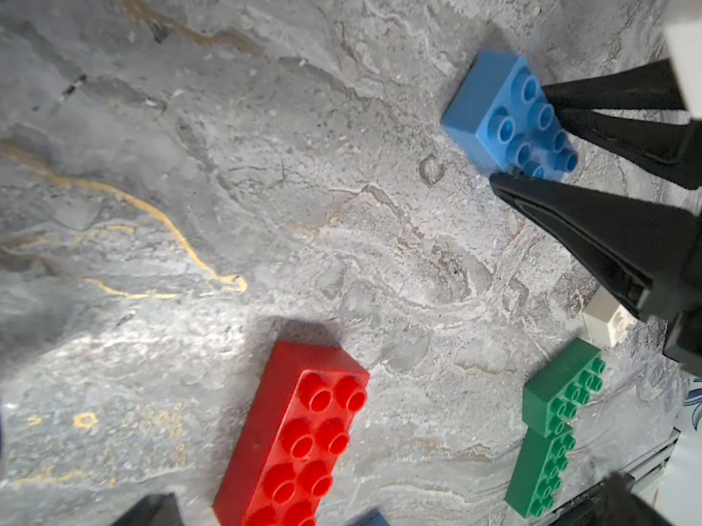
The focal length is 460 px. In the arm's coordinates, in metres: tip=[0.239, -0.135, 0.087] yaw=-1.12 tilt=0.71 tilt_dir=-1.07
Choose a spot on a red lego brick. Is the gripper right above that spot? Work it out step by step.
Red lego brick: pixel (310, 397)
Where the gripper would land: (239, 349)
Error right in the picture ≈ 0.012 m
Error up in the picture ≈ -0.011 m
Picture right, in the arm's axes = (cos(yaw), sin(yaw)) = (cos(-1.12), sin(-1.12)) = (0.436, -0.900)
Picture up, in the arm's axes = (-sin(yaw), cos(yaw)) = (0.900, 0.436)
Move = error right × picture right + error up × picture up = 0.012 × (0.436, -0.900) + (-0.011) × (0.900, 0.436) = (-0.005, -0.016) m
Target = tip + move = (0.239, -0.135) + (-0.005, -0.016) = (0.234, -0.151) m
Distance to move = √((-0.005)² + (-0.016)²) = 0.017 m
Lined up (within 0.02 m)? 0.017 < 0.02, so yes
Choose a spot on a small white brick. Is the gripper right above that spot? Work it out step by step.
Small white brick: pixel (608, 321)
Where the gripper would land: (239, 349)
Error right in the picture ≈ 0.235 m
Error up in the picture ≈ -0.076 m, after correcting for the viewing angle (in raw pixels, the point is above the landing spot)
Picture right, in the arm's axes = (cos(yaw), sin(yaw)) = (cos(-1.12), sin(-1.12)) = (0.436, -0.900)
Picture up, in the arm's axes = (-sin(yaw), cos(yaw)) = (0.900, 0.436)
Move = error right × picture right + error up × picture up = 0.235 × (0.436, -0.900) + (-0.076) × (0.900, 0.436) = (0.034, -0.245) m
Target = tip + move = (0.239, -0.135) + (0.034, -0.245) = (0.273, -0.380) m
Distance to move = √(0.034² + (-0.245)²) = 0.247 m
Lined up (within 0.02 m)? 0.247 ≥ 0.02, so no
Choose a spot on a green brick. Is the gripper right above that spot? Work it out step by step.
Green brick: pixel (562, 386)
Where the gripper would land: (239, 349)
Error right in the picture ≈ 0.191 m
Error up in the picture ≈ -0.105 m
Picture right, in the arm's axes = (cos(yaw), sin(yaw)) = (cos(-1.12), sin(-1.12)) = (0.436, -0.900)
Picture up, in the arm's axes = (-sin(yaw), cos(yaw)) = (0.900, 0.436)
Move = error right × picture right + error up × picture up = 0.191 × (0.436, -0.900) + (-0.105) × (0.900, 0.436) = (-0.011, -0.218) m
Target = tip + move = (0.239, -0.135) + (-0.011, -0.218) = (0.228, -0.353) m
Distance to move = √((-0.011)² + (-0.218)²) = 0.218 m
Lined up (within 0.02 m)? 0.218 ≥ 0.02, so no
